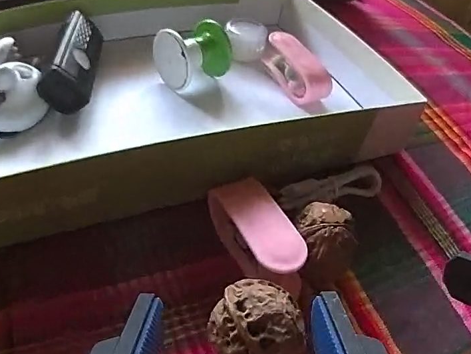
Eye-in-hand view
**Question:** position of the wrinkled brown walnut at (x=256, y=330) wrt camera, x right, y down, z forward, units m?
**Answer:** (0.006, 0.037, 0.112)

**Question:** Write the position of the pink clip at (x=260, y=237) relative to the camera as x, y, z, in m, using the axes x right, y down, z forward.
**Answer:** (0.008, 0.013, 0.135)

